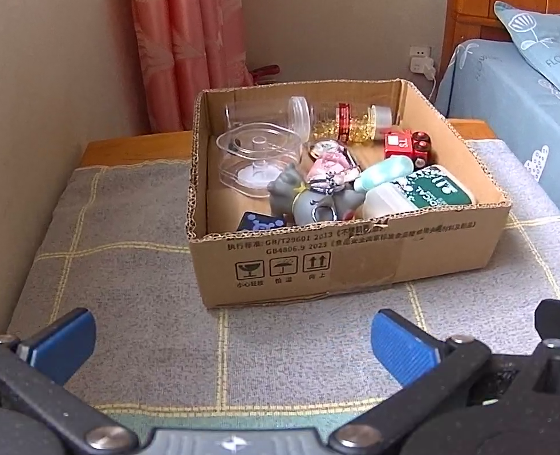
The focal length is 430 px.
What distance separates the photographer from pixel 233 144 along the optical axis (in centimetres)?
41.6

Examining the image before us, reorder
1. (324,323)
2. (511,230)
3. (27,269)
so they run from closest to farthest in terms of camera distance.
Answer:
(324,323)
(27,269)
(511,230)

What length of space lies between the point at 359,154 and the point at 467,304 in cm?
21.3

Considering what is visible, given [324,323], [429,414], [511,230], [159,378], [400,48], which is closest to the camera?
[429,414]

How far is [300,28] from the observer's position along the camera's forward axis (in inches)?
53.07

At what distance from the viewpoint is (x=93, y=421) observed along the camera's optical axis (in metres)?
0.06

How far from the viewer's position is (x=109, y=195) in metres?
0.43

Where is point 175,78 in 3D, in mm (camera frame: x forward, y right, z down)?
(747, -193, -280)

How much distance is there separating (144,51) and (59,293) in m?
0.55

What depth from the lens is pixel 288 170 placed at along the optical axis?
14.19 inches

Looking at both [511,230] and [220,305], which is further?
[511,230]

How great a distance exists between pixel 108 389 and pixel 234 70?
953 millimetres

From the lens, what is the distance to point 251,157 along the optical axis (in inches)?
16.51

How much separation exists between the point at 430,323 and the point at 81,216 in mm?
347

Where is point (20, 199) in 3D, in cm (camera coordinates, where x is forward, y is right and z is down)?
(36.0, -25.3, -2.6)

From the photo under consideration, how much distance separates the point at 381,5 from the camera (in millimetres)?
1303

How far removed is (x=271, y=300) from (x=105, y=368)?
0.455 ft

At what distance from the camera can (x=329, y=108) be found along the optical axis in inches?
18.87

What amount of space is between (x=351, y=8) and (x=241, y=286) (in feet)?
4.27

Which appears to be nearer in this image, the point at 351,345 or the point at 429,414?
the point at 429,414

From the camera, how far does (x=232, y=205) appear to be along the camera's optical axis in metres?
0.40

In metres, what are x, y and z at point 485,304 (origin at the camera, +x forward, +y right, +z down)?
(0.330, 0.176, 0.066)

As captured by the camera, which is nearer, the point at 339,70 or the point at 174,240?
the point at 174,240
